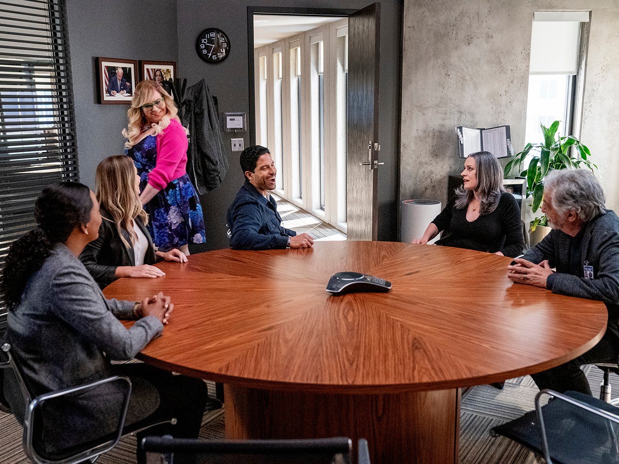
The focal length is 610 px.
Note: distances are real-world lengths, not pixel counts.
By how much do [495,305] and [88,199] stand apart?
5.04ft

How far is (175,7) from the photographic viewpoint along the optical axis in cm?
540

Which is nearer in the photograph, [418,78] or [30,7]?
[30,7]

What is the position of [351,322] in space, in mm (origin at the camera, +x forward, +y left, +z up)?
(2163, -148, -323)

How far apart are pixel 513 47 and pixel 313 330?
17.0 feet

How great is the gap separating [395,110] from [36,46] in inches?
135

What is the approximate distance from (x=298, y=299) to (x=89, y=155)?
2.94 meters

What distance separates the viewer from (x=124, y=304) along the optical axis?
2.28 m

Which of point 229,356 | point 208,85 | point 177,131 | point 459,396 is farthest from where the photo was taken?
point 208,85

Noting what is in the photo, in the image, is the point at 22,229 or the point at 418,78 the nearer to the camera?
the point at 22,229

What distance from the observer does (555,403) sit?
7.20ft

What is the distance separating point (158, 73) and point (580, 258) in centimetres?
389

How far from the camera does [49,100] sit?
4.40m

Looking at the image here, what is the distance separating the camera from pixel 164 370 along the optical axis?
2.45 meters

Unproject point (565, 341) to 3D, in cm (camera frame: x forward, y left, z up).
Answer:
(196, -82, -35)

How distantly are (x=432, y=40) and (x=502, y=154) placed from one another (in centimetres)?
136

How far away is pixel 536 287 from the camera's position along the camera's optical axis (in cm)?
260

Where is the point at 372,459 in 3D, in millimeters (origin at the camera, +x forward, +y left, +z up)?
(2148, -222, -803)

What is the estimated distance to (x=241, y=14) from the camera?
5641 millimetres

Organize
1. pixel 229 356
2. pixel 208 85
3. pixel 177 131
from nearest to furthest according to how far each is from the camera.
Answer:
pixel 229 356 → pixel 177 131 → pixel 208 85

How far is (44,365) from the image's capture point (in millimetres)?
1909

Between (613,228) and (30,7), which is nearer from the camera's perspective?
(613,228)

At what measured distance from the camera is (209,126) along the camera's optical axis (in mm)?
5140
